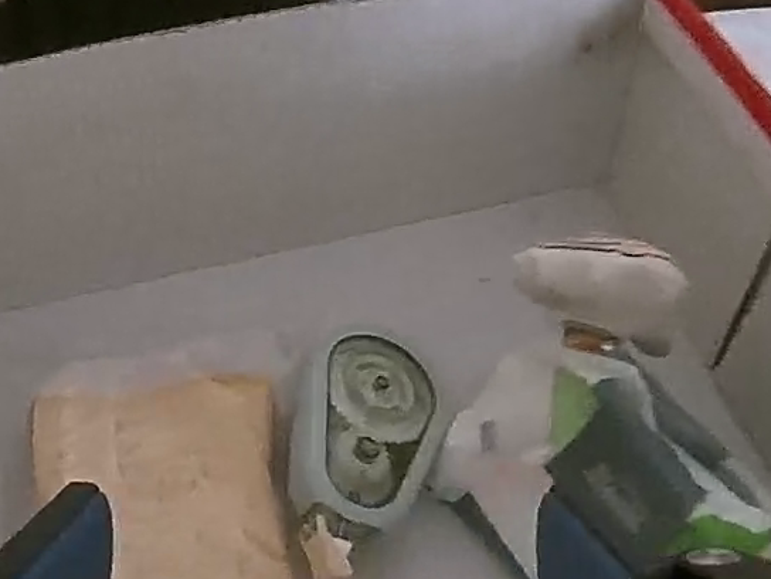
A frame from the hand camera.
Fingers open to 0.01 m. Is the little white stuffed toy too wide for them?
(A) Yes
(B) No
A

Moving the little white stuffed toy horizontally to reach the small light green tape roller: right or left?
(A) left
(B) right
A

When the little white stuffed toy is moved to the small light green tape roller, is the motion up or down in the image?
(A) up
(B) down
B

